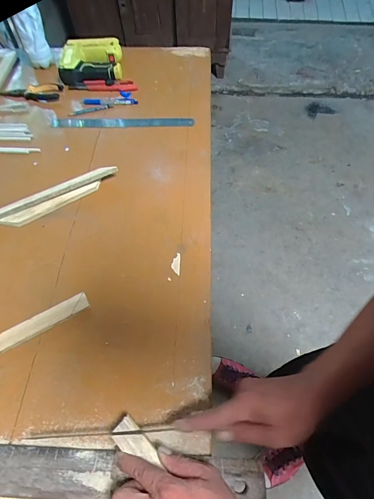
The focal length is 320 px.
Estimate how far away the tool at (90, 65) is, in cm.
80.5
